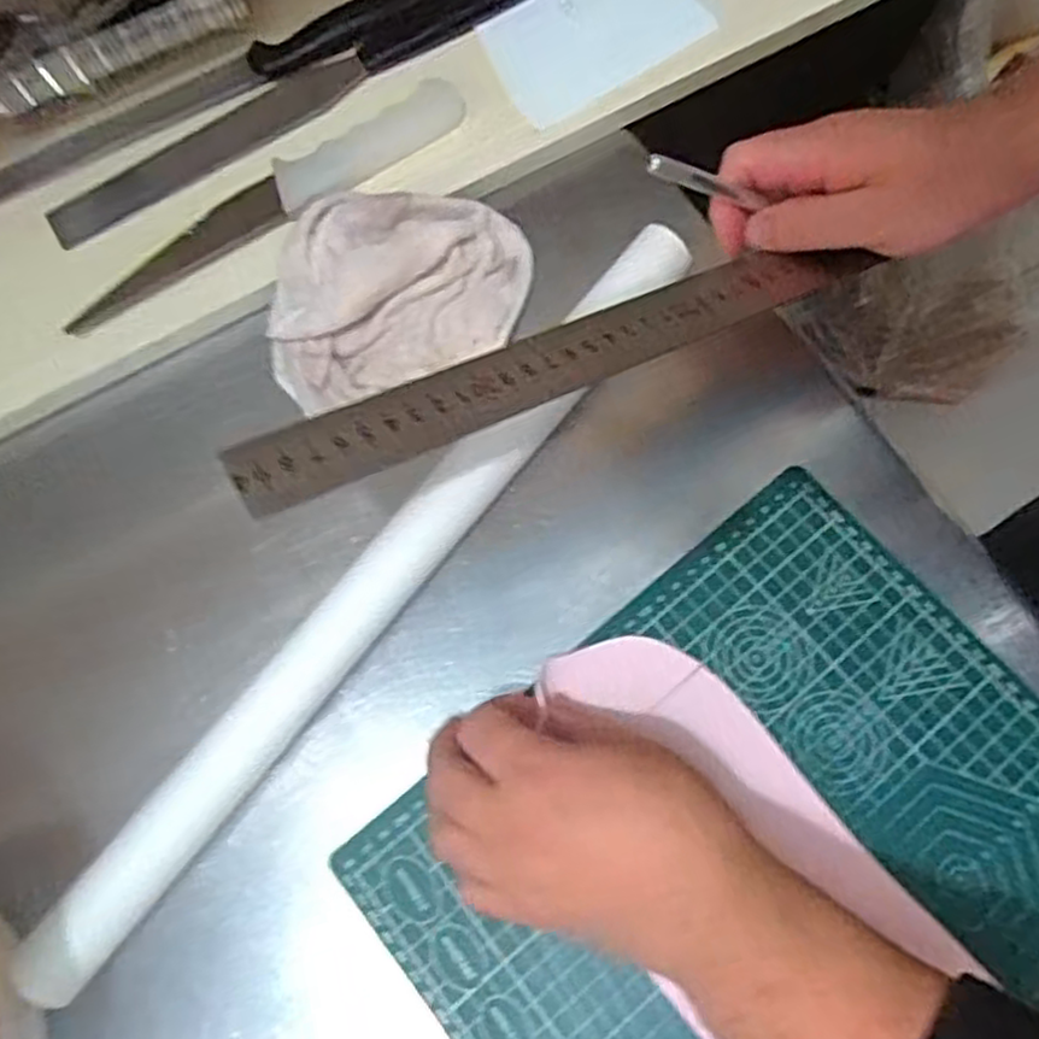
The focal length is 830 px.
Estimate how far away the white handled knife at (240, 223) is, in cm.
46.5
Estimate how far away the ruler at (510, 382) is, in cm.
33.4
